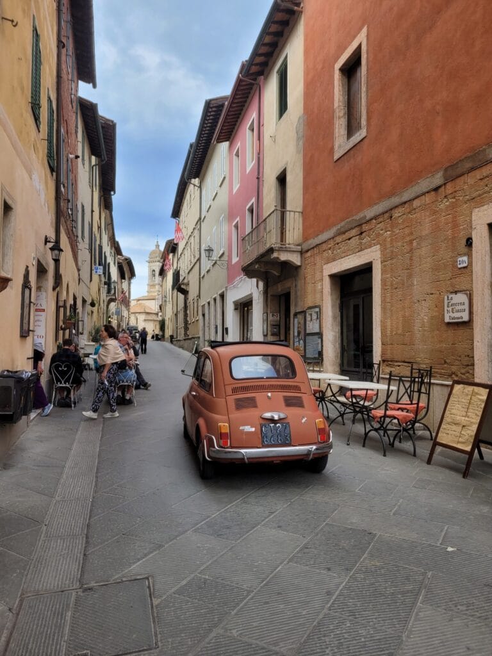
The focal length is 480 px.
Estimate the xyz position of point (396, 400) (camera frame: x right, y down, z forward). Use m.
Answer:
(2.49, 1.20, 7.98)

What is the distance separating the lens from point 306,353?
41.5 ft

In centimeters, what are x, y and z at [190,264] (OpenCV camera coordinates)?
(-408, -465, 3566)

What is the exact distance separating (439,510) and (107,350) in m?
6.37

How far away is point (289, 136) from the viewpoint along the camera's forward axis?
47.2 feet

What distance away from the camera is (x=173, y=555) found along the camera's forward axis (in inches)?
134

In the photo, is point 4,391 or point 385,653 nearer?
point 385,653

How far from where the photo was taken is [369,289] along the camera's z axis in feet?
34.4

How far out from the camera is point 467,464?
527cm

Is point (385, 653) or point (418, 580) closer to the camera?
point (385, 653)

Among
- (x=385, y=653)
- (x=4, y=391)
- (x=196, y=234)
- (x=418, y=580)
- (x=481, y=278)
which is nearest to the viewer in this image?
(x=385, y=653)

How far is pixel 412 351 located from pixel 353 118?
19.3 feet

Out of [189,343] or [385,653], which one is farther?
[189,343]

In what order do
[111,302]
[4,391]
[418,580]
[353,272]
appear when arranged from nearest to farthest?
[418,580] < [4,391] < [353,272] < [111,302]

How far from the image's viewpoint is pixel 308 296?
12.8m

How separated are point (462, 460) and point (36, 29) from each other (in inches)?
355

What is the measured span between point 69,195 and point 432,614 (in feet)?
44.8

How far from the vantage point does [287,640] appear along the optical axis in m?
2.42

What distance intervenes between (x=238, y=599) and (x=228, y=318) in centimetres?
1974

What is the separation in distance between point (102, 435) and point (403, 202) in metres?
6.45

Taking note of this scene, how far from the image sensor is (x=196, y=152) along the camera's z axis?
1082 inches

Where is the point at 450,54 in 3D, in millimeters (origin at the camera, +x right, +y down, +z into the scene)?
(3135, -4195, 7414)

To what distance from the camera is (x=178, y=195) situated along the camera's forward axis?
39.9 metres
